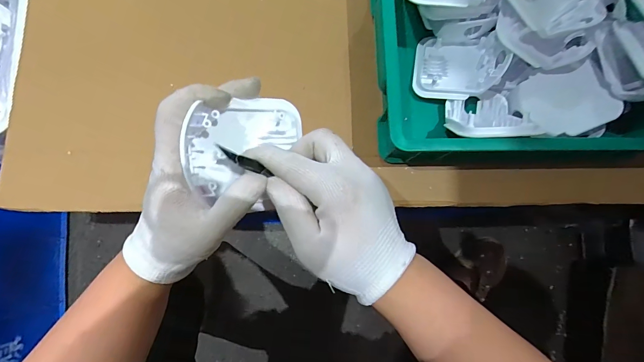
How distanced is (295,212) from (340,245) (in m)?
0.038

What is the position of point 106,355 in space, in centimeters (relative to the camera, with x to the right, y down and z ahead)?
(-15.4, 12.4, 23.1)

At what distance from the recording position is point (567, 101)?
361 mm

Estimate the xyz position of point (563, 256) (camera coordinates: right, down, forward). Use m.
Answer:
(0.564, 0.176, 0.759)

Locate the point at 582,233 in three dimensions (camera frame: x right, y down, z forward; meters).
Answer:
(0.577, 0.116, 0.722)

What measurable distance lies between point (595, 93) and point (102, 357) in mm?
514

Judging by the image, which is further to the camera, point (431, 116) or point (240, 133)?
point (431, 116)

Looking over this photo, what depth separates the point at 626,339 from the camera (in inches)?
17.94

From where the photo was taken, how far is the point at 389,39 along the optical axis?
13.41 inches

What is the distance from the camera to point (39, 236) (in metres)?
0.598

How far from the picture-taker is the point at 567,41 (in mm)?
365

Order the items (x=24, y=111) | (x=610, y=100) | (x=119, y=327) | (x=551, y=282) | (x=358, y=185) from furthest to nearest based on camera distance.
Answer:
(x=551, y=282)
(x=24, y=111)
(x=610, y=100)
(x=119, y=327)
(x=358, y=185)

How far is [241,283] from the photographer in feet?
2.429

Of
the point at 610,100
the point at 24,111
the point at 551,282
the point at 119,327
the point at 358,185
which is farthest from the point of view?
the point at 551,282

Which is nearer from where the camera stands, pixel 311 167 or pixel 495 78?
pixel 311 167

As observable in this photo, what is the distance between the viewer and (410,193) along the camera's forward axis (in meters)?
0.396

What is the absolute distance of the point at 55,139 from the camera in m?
0.406

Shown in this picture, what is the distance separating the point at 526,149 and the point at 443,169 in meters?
0.091

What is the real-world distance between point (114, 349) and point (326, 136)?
21.7 centimetres

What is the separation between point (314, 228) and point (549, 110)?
0.322 m

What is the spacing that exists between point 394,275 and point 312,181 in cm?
8.3

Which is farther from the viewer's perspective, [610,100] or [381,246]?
[610,100]

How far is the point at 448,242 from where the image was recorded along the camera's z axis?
30.22 inches
